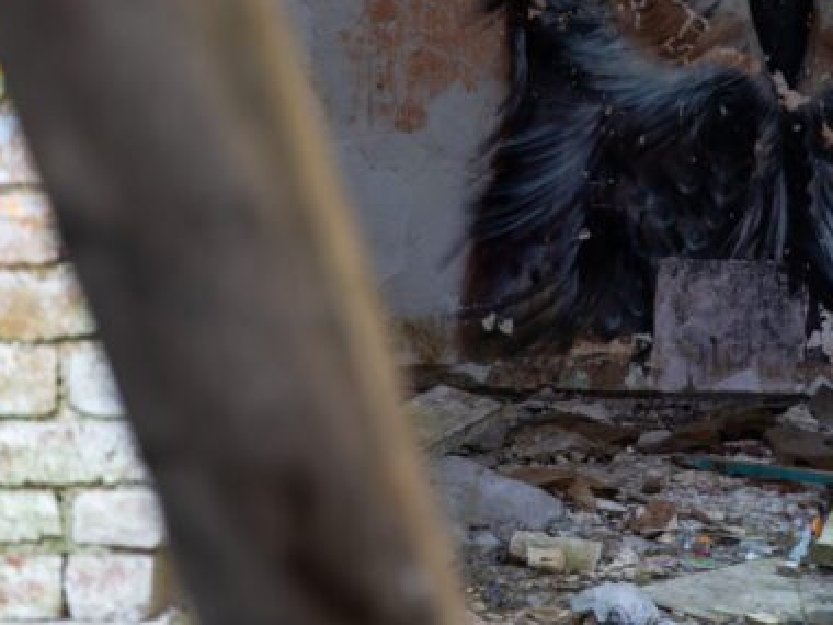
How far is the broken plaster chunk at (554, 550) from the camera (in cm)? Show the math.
Endpoints: (506, 547), (600, 560)
Actual size ≈ 23.2 cm
Size in pixels = √((600 - 506)² + (560 - 547)²) = 95 px
Focal length ≈ 2060 px
Distance = focal length × actual size / size in pixels = 2060 × 23.2 / 95 = 503.1 cm
